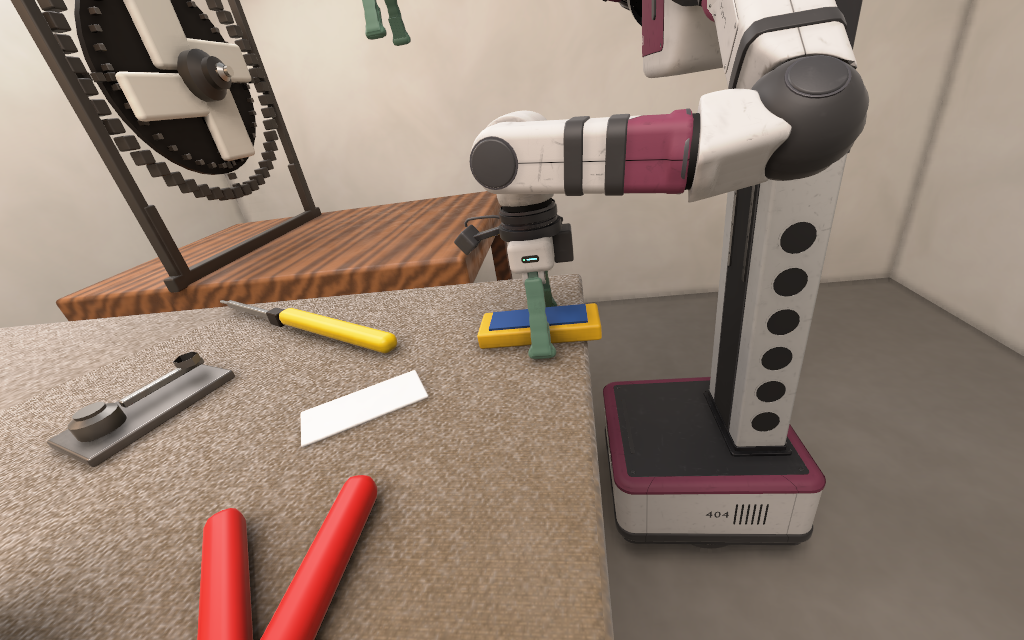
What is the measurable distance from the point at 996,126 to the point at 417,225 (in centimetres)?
196.8

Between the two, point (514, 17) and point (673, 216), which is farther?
point (673, 216)

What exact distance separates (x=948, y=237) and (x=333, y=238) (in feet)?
7.407

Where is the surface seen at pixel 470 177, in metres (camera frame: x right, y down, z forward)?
(-0.194, -0.666, 1.961)

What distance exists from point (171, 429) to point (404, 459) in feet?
0.986

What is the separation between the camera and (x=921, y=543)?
3.080ft

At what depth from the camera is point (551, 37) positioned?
1.663 meters

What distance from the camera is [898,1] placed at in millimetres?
1499

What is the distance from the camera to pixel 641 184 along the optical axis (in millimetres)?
336

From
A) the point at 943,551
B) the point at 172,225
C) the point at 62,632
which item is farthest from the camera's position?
the point at 172,225

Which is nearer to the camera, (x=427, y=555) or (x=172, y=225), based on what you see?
(x=427, y=555)

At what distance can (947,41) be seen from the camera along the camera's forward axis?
153.8 cm

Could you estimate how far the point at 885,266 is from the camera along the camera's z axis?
1951mm

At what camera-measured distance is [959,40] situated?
1532 millimetres

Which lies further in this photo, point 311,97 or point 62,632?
point 311,97

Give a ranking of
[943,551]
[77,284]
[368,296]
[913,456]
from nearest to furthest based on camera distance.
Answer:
[368,296] → [943,551] → [913,456] → [77,284]

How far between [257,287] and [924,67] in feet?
7.830

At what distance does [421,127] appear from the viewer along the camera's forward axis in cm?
187.8

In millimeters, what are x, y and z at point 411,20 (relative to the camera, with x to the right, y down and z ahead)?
(-404, -1205, 1687)

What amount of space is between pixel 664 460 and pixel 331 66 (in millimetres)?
1987

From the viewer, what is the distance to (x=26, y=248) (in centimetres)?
131.4

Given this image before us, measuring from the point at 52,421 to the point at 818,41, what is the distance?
2.929 ft

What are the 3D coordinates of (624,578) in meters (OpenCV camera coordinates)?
(0.260, 0.596, 0.967)
